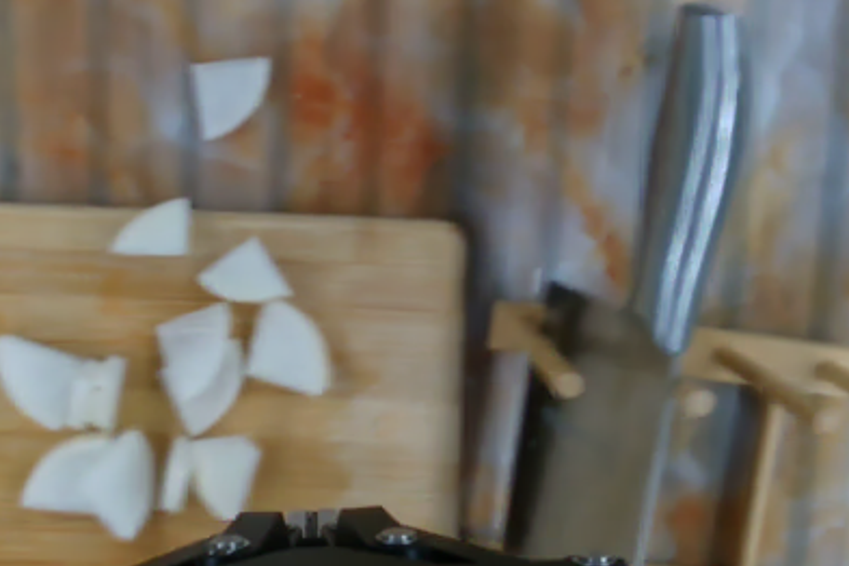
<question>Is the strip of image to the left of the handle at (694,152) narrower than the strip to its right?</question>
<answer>no</answer>
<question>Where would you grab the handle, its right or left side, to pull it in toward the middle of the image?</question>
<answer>left</answer>
